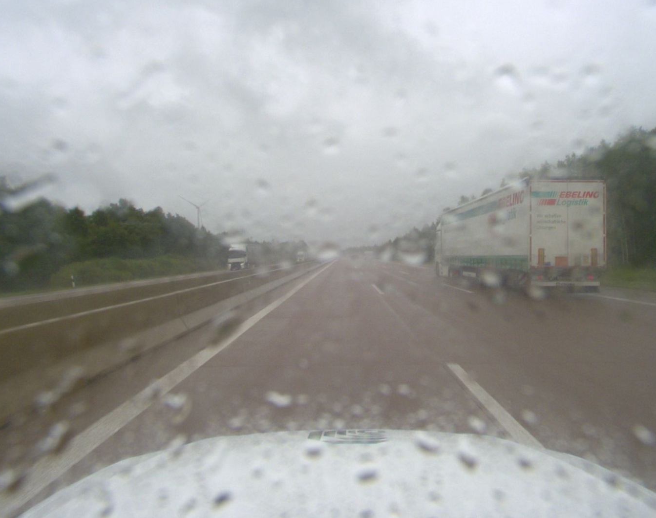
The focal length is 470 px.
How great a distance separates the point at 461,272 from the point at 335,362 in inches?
768

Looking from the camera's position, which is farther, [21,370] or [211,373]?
[211,373]

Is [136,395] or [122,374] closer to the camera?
[136,395]

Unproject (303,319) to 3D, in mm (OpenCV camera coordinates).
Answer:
(-580, 1421, 11318)

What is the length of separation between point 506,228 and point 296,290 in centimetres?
911

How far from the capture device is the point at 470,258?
74.0ft

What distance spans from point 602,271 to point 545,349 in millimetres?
8517

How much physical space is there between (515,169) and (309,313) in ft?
25.7

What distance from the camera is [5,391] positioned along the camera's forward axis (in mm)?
4543

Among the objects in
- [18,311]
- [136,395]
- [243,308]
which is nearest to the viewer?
[136,395]

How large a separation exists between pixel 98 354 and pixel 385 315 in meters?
7.39

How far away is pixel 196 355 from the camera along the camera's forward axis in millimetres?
7343

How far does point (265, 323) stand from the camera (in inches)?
432

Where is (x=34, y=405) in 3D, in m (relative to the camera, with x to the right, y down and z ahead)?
(-2.87, 1.41, 4.75)

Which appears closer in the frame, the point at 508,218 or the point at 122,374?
the point at 122,374

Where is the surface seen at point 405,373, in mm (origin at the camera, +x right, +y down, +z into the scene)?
(1000, 1441, 6053)

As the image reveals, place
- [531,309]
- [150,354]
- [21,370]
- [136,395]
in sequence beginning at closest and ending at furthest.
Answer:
[21,370]
[136,395]
[150,354]
[531,309]

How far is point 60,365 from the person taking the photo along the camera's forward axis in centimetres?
551

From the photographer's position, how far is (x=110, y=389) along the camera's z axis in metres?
5.55

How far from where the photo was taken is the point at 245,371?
6.25m

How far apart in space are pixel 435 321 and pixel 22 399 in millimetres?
7885

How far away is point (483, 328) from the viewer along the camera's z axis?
9.63 meters

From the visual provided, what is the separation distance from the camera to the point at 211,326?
34.6ft
